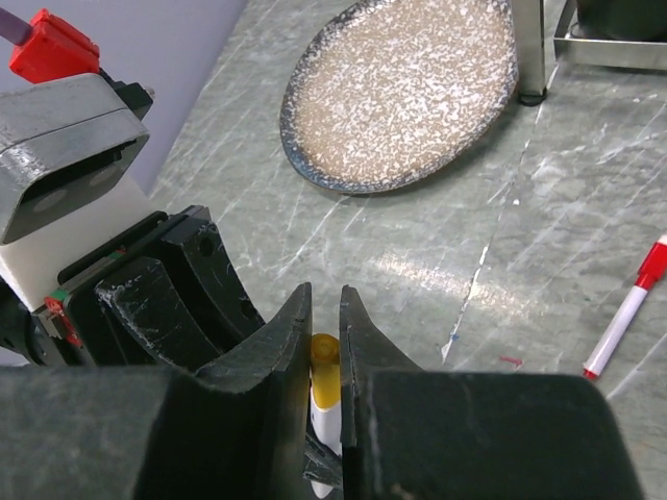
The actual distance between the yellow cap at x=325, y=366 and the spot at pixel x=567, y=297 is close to 24.2 cm.
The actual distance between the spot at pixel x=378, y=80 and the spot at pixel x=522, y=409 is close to 46.8 cm.
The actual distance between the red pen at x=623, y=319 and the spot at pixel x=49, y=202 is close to 32.2 cm.
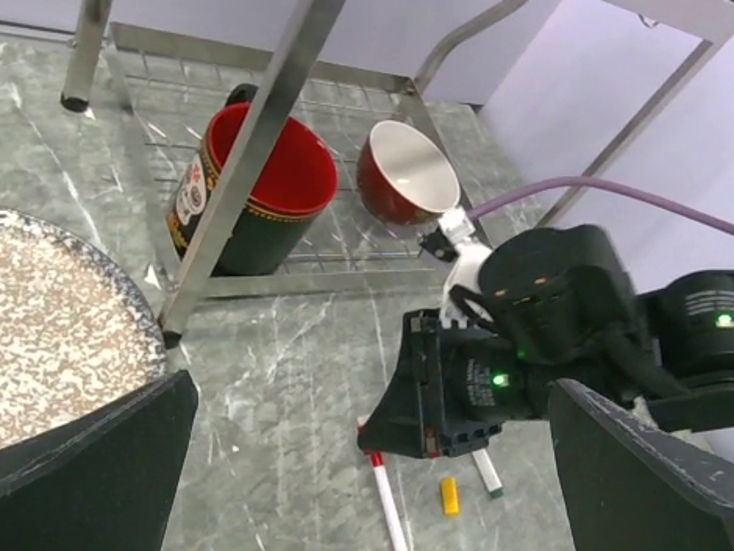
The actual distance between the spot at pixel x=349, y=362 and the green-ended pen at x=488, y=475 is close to 16.1 cm.
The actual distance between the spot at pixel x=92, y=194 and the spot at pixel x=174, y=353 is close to 16.7 cm.
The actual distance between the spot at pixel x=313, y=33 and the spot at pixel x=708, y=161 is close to 65.3 cm.
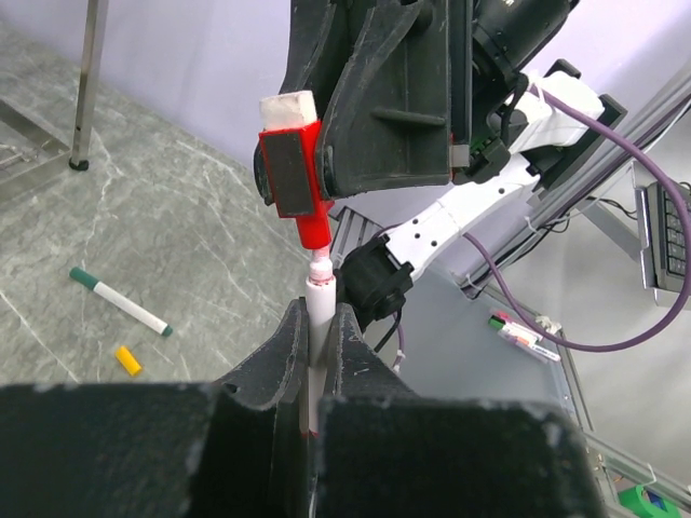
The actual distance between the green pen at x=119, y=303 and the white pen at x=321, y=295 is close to 40.4 cm.
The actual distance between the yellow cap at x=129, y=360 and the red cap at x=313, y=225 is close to 38.1 cm.
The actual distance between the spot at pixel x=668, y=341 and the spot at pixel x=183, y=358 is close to 111.4 cm.
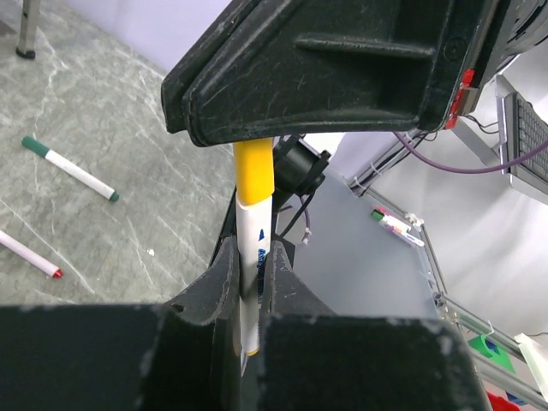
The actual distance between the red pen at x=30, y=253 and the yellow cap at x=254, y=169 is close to 31.2 cm.
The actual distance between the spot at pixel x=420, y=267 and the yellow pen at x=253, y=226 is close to 78.8 cm.
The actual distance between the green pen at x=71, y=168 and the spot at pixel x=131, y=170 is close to 7.9 cm.
